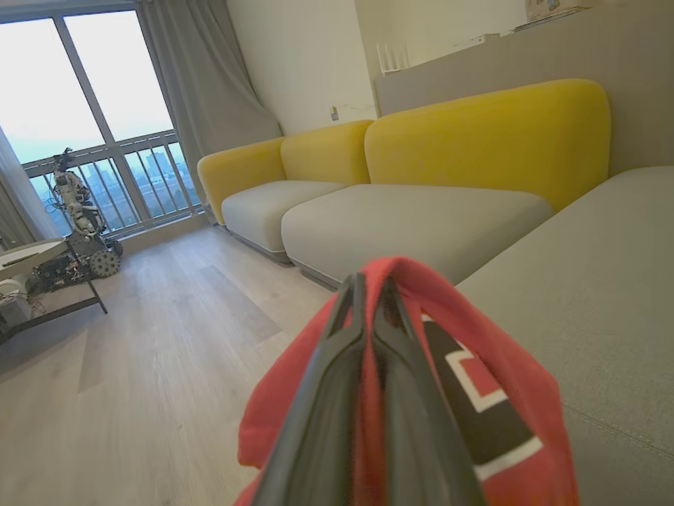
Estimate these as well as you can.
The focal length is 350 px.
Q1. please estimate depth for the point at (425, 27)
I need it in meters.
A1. The estimated depth of the point at (425, 27) from the camera is 1.95 m.

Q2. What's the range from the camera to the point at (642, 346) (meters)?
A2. The range from the camera to the point at (642, 346) is 0.39 m.

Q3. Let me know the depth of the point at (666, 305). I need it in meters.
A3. The image puts the point at (666, 305) at a depth of 0.43 m.

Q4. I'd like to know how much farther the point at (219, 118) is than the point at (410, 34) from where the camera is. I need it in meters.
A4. The camera's distance to the point at (219, 118) is greater than its distance to the point at (410, 34) by 1.33 m.

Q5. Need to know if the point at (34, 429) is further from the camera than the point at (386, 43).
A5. No.

